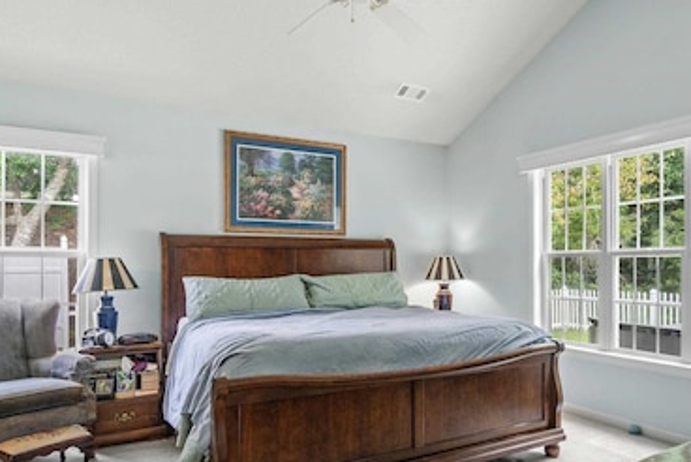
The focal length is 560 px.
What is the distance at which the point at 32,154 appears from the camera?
475 centimetres

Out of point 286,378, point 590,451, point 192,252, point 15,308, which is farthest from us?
point 192,252

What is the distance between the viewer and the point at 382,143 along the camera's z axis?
19.2ft

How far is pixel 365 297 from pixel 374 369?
2051mm

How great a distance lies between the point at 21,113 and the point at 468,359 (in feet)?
12.2

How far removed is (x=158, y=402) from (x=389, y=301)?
6.50 ft

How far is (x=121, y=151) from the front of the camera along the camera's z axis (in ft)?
16.0

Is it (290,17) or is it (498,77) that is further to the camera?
(498,77)

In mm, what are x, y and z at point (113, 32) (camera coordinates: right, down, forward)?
(-1539, -1347, 4271)

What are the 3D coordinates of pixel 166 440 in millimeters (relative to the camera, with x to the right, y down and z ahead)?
(-1258, 1524, 4284)

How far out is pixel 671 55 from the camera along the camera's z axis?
3.66 meters

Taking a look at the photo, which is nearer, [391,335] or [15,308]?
[391,335]

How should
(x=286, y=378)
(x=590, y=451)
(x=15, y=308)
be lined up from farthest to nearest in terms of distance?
(x=15, y=308), (x=590, y=451), (x=286, y=378)

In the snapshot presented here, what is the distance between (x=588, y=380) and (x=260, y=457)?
9.27ft

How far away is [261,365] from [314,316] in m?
1.54

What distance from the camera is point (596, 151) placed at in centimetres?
417

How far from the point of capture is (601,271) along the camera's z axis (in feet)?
14.0

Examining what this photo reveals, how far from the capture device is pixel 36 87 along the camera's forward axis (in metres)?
4.70

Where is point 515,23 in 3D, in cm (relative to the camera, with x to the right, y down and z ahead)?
(140, -168, 449)

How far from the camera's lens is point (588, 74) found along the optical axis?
171 inches

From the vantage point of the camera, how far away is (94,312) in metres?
4.73

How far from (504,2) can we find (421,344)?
2772 millimetres

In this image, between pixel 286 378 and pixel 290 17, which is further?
pixel 290 17
